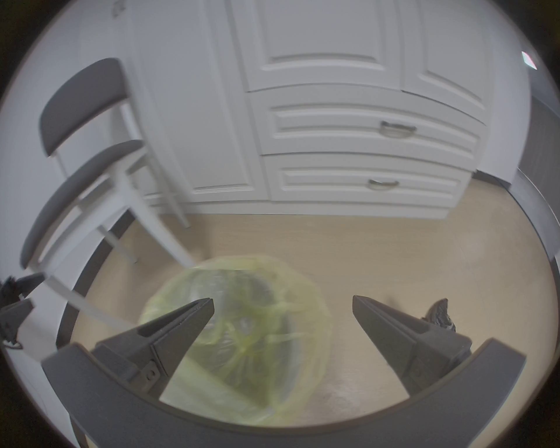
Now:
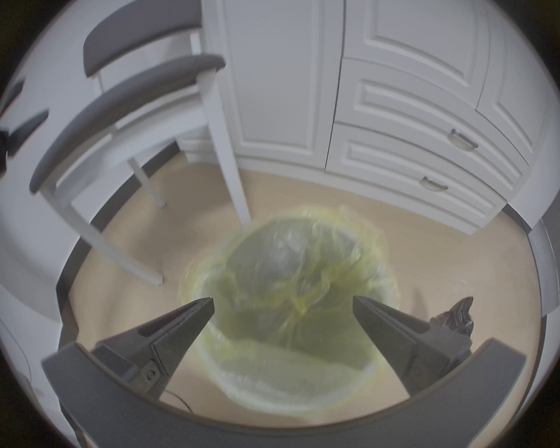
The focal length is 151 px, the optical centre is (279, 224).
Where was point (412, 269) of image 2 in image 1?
[379, 277]
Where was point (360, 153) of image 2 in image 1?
[295, 177]
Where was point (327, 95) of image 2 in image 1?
[247, 133]
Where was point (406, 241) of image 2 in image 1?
[368, 249]
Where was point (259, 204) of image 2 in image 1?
[216, 246]
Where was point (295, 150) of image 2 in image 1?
[237, 189]
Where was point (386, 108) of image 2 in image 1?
[304, 127]
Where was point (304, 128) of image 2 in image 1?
[238, 168]
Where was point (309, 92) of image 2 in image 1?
[231, 135]
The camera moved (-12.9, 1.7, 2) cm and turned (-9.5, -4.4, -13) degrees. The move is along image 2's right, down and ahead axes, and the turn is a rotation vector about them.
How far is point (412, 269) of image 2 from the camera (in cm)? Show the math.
Same point in image 1: (379, 277)
Lens distortion: too large to triangulate
Depth ≈ 37.1 cm
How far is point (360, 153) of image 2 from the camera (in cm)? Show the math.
Same point in image 1: (295, 177)
Lens distortion: too large to triangulate
Depth ≈ 42.8 cm
